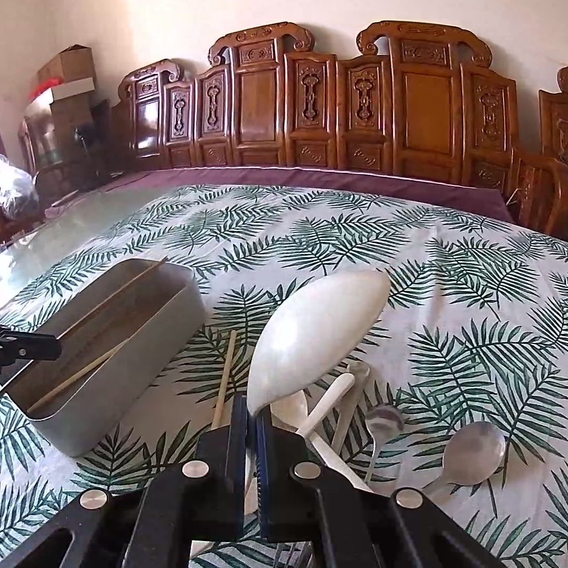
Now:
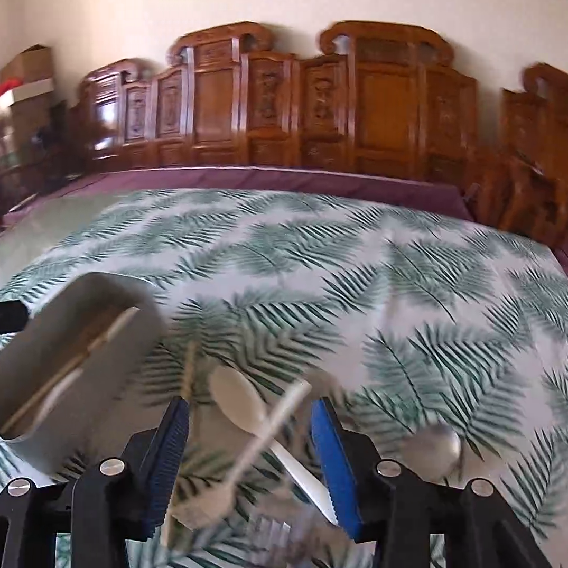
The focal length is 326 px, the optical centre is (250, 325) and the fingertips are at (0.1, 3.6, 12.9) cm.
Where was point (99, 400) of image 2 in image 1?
[134, 387]
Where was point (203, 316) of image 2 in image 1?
[245, 306]
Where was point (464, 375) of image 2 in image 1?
[509, 376]
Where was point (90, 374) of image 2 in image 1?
[126, 361]
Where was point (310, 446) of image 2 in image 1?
[352, 441]
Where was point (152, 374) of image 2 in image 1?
[191, 362]
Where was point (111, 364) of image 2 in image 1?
[148, 351]
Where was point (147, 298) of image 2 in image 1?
[189, 287]
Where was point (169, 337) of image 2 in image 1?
[211, 326]
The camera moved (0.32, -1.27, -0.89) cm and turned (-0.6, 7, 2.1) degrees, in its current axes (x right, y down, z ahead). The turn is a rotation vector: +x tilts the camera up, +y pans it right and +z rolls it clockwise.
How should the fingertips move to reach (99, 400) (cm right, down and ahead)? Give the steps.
In image 1: (134, 387)
Lens distortion: too large to triangulate
Depth by eye ≈ 25.6 cm
Right of the camera ≈ -13.1 cm
Down from the camera ≈ 6.5 cm
Offset = (right, down, depth) − fingertips = (-13.1, 6.5, 25.6) − (0.1, 3.6, 12.9) = (-13.2, 2.9, 12.7) cm
Is that point where the fingertips would close? no
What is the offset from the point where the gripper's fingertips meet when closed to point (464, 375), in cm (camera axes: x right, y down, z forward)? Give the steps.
In image 1: (509, 376)
Lens distortion: large, but it mostly cancels out here
With the camera's turn undone = (509, 376) rotated by (0.6, -7, -2.1) degrees = (451, 360)
Shift in y = 360 − 375 = -15 px
Pixels from centre = 360 − 325 = 35 px
Depth = (focal length × move down − pixels from centre × move ahead) / shift = (326 × (-1.27) − 35 × (-0.89)) / (-15) = (-414.02 − (-31.15)) / (-15) = -382.87 / (-15) = 25.5 cm
Right of the camera ≈ 20.0 cm
Down from the camera ≈ 4.7 cm
Offset = (right, down, depth) − fingertips = (20.0, 4.7, 25.5) − (0.1, 3.6, 12.9) = (19.9, 1.1, 12.6) cm
Is that point where the fingertips would close? no
